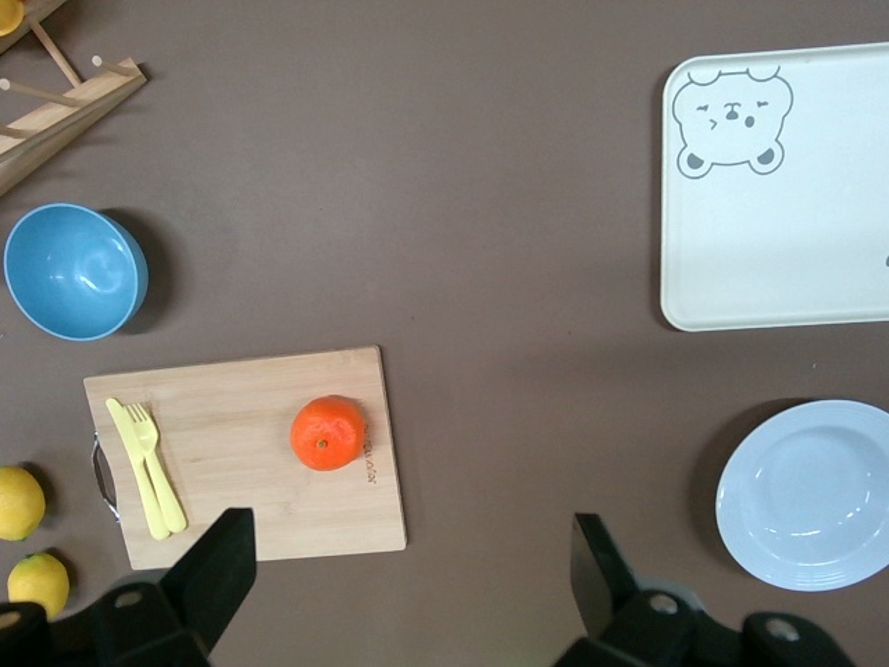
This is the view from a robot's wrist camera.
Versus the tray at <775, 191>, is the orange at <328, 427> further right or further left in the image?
left

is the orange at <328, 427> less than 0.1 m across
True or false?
true

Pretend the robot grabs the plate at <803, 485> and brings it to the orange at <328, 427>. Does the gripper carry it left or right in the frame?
left

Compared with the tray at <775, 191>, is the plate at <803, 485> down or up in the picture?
down

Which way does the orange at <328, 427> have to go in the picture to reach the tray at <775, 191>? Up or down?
up

